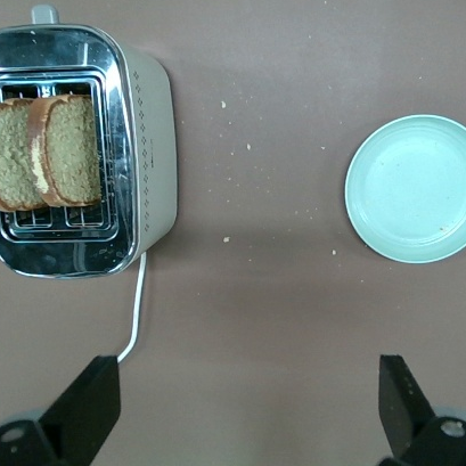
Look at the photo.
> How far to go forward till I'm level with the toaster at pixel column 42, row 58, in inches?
10.3 inches
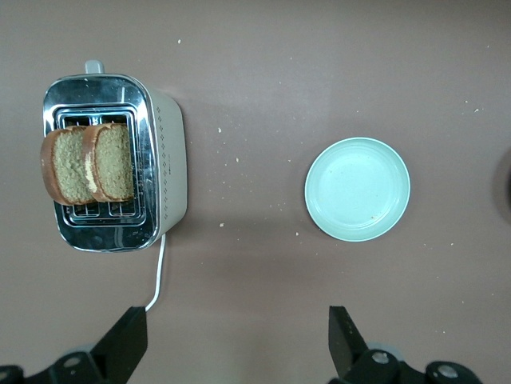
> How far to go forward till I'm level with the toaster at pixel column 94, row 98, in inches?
10.3 inches
